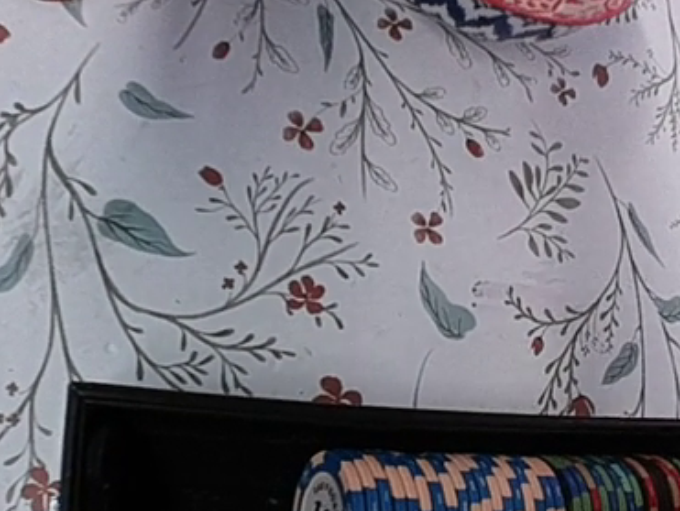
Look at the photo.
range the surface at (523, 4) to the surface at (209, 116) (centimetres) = 13.5
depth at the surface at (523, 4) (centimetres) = 23.6
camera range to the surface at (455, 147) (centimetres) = 22.7
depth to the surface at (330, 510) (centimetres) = 15.5
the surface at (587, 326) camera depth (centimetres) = 22.3
